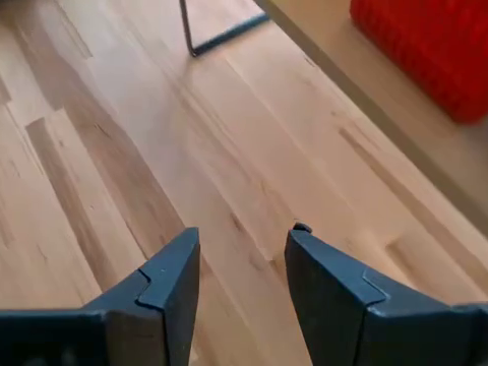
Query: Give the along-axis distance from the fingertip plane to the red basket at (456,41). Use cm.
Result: ~5.4 cm.
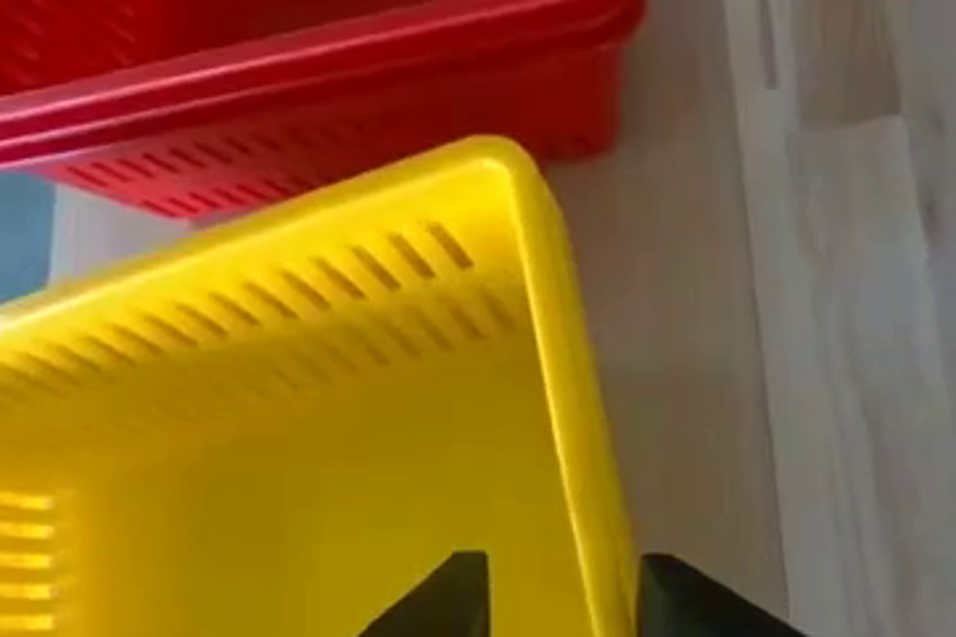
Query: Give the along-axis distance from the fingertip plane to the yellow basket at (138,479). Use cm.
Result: ~12.3 cm.
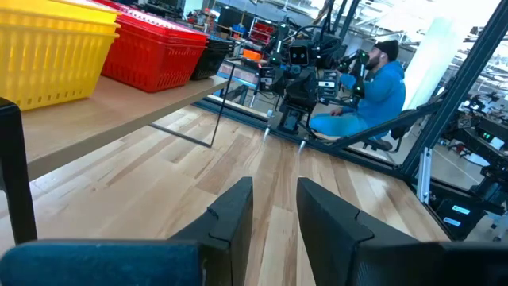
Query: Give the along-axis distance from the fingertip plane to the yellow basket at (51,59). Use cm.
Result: ~8.0 cm.
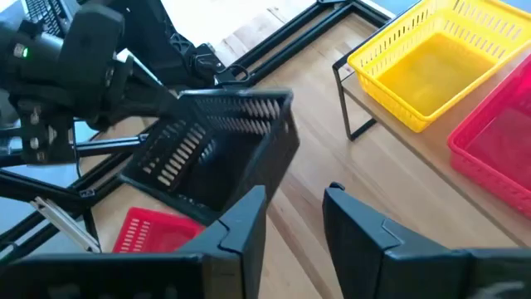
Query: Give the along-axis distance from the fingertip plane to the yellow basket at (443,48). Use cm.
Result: ~26.2 cm.
